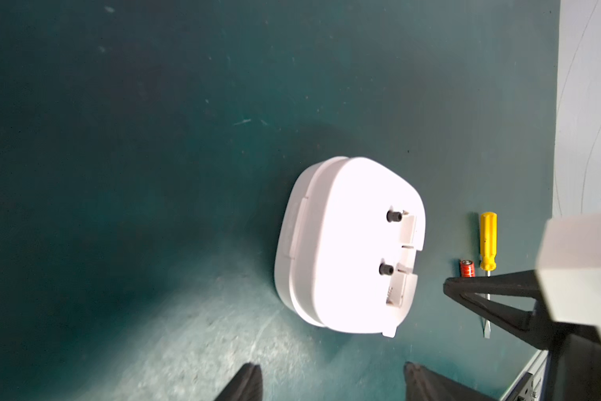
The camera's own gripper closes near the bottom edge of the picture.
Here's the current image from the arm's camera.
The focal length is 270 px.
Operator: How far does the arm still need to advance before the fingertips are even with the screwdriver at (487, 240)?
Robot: 20.3 centimeters
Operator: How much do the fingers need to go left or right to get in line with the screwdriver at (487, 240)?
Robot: right by 17.4 centimeters
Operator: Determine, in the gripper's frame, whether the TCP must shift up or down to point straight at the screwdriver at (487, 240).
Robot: down
